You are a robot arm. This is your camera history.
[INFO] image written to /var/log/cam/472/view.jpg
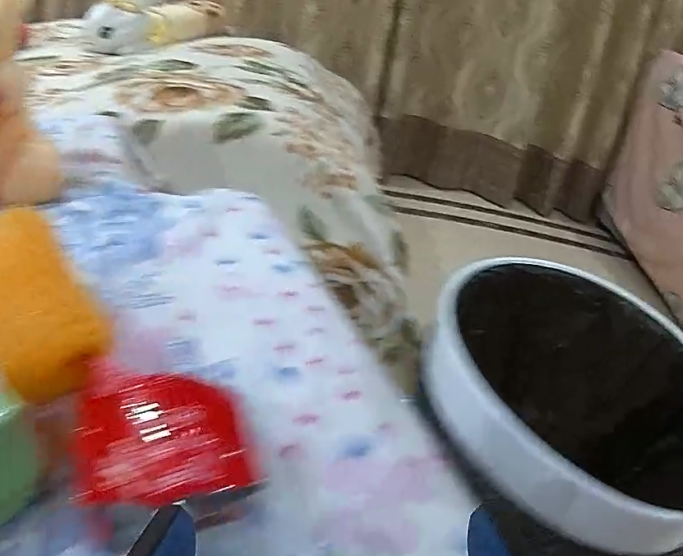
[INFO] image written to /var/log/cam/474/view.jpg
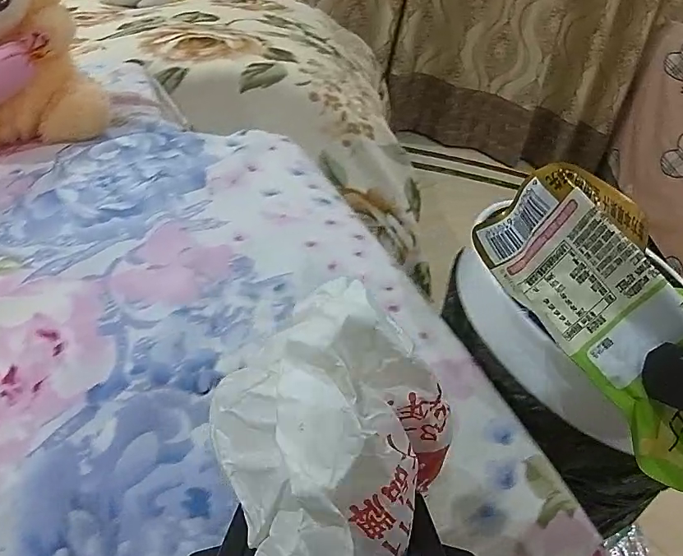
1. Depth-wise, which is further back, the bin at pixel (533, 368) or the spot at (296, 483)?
the bin at pixel (533, 368)
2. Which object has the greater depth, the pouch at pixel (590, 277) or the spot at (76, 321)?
the spot at (76, 321)
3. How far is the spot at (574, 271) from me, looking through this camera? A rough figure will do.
6 inches
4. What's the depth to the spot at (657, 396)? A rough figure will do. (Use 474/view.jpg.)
5 inches
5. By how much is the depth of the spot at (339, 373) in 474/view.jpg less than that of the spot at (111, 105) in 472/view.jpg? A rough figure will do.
21 inches
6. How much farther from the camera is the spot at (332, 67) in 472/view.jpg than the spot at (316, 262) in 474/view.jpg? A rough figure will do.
53 inches
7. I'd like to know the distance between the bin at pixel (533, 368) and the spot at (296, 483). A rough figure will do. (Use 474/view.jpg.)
7 inches
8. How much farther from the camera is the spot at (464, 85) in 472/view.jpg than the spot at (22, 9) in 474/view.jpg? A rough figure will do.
54 inches
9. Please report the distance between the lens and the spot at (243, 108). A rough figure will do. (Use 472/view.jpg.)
25 inches
